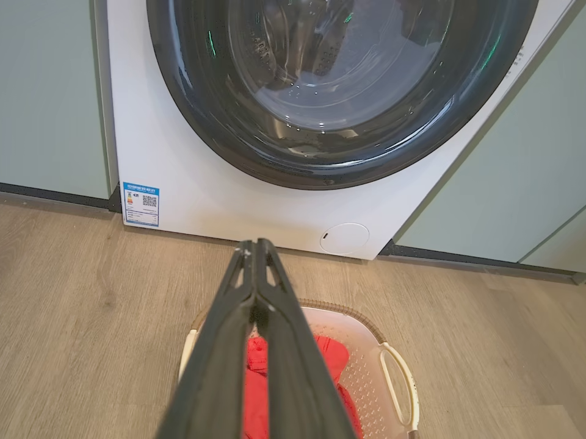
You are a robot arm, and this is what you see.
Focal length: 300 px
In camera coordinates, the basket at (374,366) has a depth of 0.471 m.
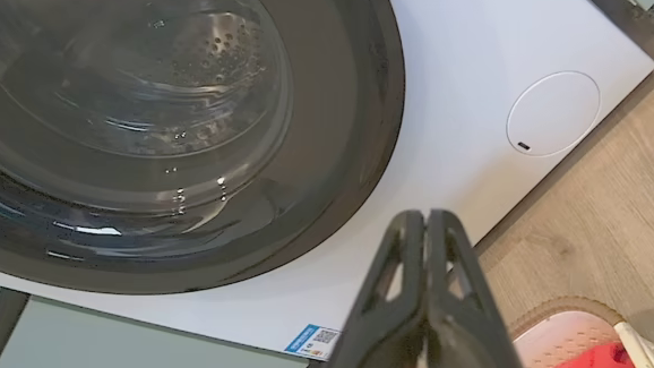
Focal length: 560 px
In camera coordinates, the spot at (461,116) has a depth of 0.575 m.
